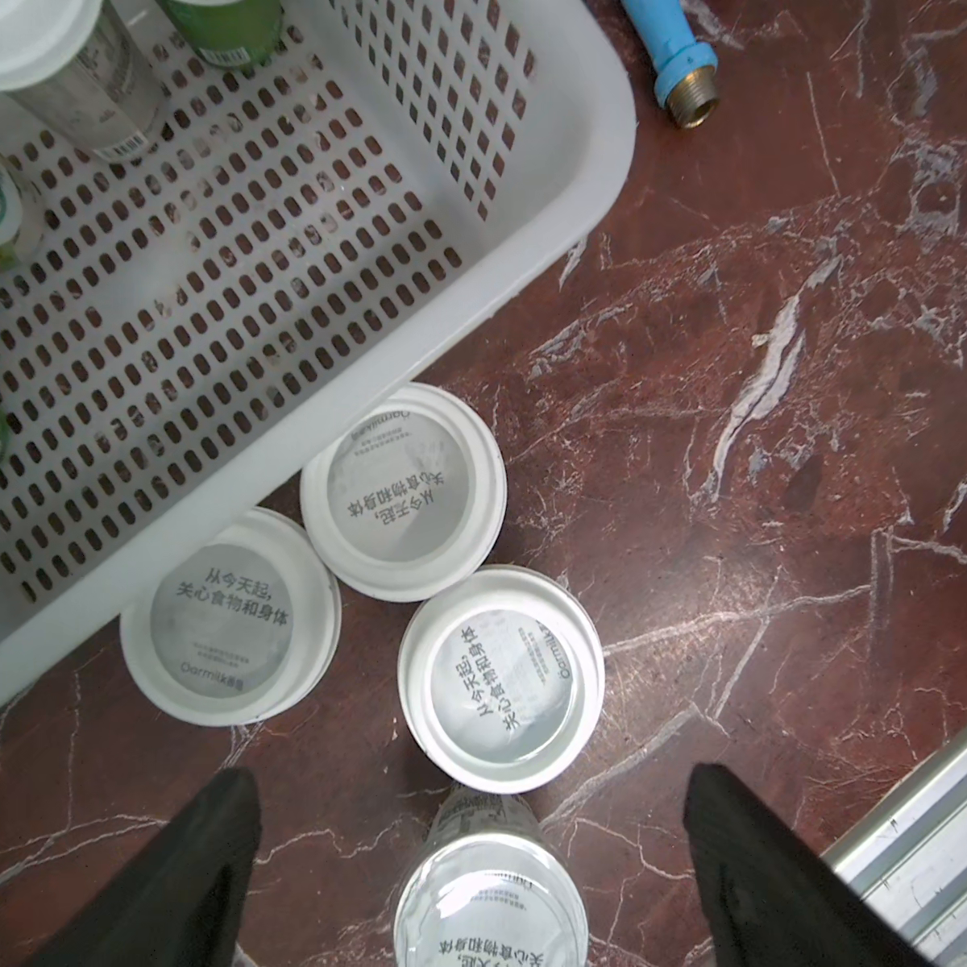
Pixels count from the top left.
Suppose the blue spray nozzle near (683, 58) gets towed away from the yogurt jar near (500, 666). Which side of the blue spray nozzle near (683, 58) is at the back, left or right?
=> left
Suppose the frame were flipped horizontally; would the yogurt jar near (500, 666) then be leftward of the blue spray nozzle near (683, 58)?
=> no
